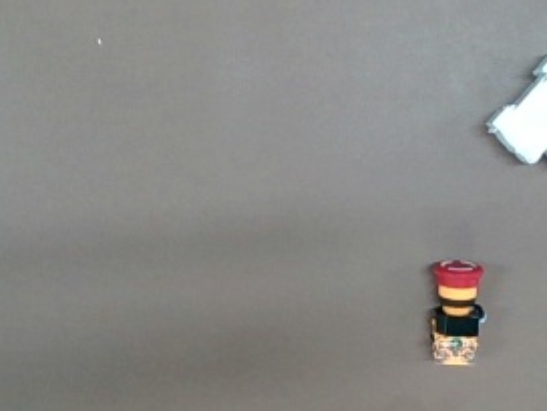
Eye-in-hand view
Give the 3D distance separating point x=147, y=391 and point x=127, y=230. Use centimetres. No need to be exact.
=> 13
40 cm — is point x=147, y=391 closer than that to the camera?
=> no
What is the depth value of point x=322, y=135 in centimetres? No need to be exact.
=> 61
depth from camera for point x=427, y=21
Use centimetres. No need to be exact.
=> 59
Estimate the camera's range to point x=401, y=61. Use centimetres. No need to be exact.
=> 60
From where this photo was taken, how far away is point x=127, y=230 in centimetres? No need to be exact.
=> 63
